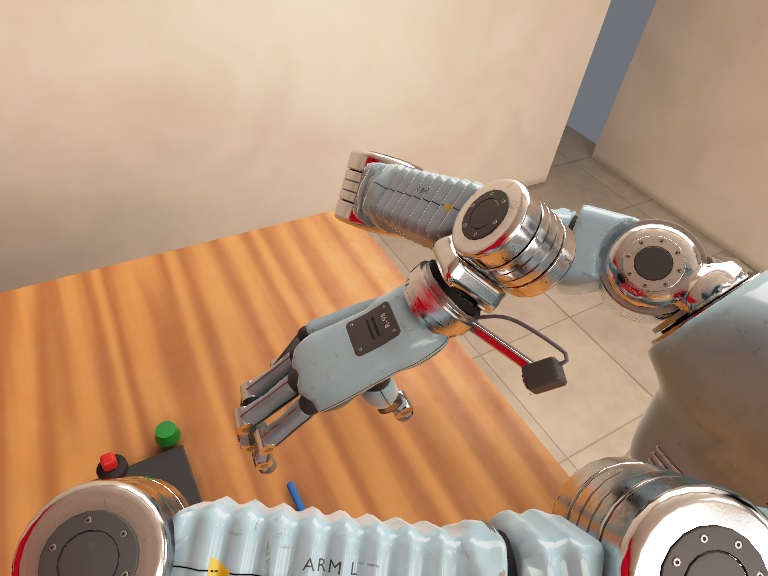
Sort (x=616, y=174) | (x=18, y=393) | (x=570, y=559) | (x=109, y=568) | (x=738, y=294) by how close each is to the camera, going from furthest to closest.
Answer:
(x=616, y=174)
(x=18, y=393)
(x=738, y=294)
(x=570, y=559)
(x=109, y=568)

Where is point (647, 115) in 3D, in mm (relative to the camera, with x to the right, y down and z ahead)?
(1339, -877, 2726)

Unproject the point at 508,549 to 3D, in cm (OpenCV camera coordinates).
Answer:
(6.4, 13.4, 27.6)

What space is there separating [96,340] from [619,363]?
1.796m

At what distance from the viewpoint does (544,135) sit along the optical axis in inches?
102.20

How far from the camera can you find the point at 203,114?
1675 millimetres

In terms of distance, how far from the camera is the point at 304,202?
211.1cm

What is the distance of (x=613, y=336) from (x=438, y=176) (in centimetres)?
184.7

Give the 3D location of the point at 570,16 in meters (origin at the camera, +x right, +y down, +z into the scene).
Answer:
(0.758, -1.104, 2.181)

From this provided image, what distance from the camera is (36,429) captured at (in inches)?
24.27

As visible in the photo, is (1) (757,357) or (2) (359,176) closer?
(1) (757,357)

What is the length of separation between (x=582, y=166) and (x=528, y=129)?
2.198 feet

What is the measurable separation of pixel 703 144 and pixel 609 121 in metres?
0.540

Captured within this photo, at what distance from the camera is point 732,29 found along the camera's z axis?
228.2 cm

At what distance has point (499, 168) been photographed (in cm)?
258.6

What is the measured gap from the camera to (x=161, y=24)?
57.24 inches

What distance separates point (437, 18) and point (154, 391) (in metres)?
1.681

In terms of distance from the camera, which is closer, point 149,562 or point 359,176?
point 149,562

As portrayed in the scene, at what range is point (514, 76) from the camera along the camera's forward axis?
224.1 cm

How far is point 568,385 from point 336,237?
1283mm

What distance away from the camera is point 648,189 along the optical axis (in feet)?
9.319

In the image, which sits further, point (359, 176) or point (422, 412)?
point (422, 412)

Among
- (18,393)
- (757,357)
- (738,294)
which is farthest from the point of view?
(18,393)
